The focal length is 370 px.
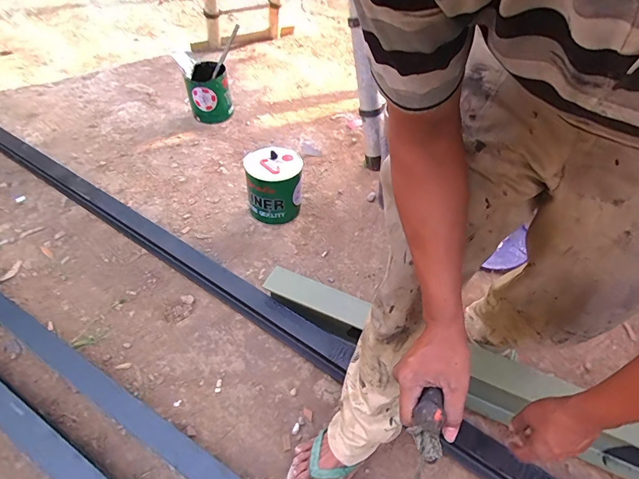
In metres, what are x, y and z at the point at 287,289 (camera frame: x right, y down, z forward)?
(-0.079, 0.124, 0.925)

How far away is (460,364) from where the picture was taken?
0.425 metres

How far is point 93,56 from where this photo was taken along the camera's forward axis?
2.196 m

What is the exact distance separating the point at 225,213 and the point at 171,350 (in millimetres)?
536

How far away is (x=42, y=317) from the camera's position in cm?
103.9

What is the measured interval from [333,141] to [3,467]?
1475 mm

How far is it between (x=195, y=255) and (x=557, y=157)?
0.916 m

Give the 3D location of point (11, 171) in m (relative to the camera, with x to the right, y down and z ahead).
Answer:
(-1.154, -0.254, 1.444)

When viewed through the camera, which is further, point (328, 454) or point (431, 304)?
point (328, 454)

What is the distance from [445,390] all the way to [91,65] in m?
2.463

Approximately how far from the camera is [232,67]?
85.98 inches

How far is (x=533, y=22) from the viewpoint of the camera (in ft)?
0.765

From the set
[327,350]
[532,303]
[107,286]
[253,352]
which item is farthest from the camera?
[107,286]

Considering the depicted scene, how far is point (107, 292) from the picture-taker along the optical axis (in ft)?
3.630

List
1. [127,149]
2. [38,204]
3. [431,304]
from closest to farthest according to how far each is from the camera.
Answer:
[431,304] → [38,204] → [127,149]

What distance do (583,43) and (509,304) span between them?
0.572m

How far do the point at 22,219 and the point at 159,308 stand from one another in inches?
25.73

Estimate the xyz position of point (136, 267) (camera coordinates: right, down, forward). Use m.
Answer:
(-0.564, 0.088, 1.172)

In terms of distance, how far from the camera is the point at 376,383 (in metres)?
0.665

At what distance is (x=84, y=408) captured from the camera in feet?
2.957

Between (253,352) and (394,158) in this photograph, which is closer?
(394,158)

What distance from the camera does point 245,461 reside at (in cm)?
83.0

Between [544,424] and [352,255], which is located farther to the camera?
[352,255]
